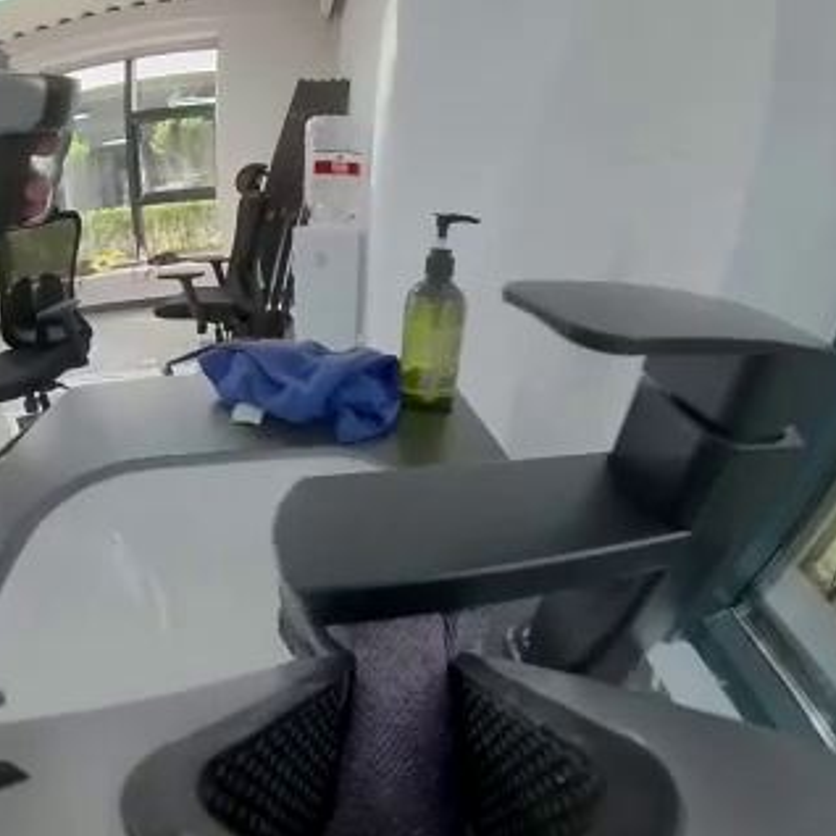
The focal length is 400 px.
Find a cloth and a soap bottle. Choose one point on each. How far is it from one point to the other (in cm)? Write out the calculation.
Cloth: at (301, 382), depth ~ 35.1 cm
Soap bottle: at (435, 314), depth ~ 34.7 cm
Gap across the image ~ 13.7 cm
Depth gap = 35.1 - 34.7 = 0.4 cm
Straight-line distance = sqrt(gap across the image**2 + depth gap**2) = sqrt(13.7**2 + 0.4**2) = 13.7 cm
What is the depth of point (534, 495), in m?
0.11
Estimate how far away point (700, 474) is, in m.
0.09
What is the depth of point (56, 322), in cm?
136.9
